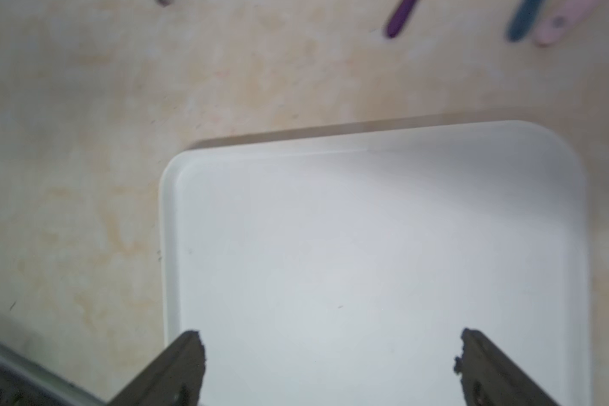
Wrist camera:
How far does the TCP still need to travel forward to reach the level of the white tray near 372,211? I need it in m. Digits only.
0.104
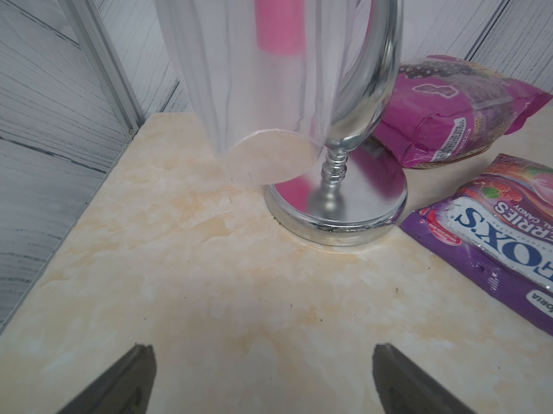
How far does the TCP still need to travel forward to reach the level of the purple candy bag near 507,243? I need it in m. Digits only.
0.090
